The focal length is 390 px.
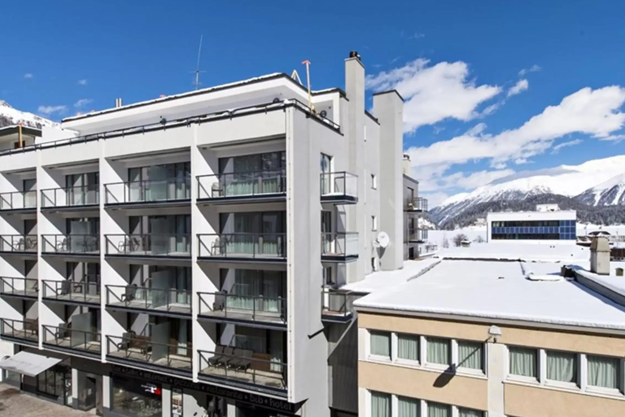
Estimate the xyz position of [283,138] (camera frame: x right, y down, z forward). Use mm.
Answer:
(-1198, -2941, 15988)

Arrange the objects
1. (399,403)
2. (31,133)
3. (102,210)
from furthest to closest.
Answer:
1. (31,133)
2. (102,210)
3. (399,403)

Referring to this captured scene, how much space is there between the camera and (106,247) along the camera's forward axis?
20184 mm

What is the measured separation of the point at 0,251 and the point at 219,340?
17.0 metres

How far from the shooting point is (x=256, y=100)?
1924 cm

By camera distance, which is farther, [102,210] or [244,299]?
[102,210]

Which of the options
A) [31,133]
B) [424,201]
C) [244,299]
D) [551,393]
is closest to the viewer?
[551,393]

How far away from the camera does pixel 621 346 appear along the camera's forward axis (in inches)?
424

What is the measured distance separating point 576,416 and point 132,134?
21024mm

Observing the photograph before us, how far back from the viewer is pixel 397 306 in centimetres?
1379

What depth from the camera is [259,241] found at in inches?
660

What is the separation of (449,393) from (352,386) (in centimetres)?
532

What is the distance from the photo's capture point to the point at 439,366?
44.0ft

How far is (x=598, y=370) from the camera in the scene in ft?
36.8

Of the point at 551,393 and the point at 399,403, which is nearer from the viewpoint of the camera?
the point at 551,393

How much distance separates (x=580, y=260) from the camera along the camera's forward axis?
3226 centimetres

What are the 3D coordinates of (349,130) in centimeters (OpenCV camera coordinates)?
(196, -418, 2028)

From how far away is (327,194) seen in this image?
688 inches

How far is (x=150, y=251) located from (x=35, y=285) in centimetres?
1020

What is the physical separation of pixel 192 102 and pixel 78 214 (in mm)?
9698

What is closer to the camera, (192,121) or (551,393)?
(551,393)

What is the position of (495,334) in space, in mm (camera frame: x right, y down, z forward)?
(5765, 3962, 12099)

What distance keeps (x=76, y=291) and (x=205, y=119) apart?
14.0 meters
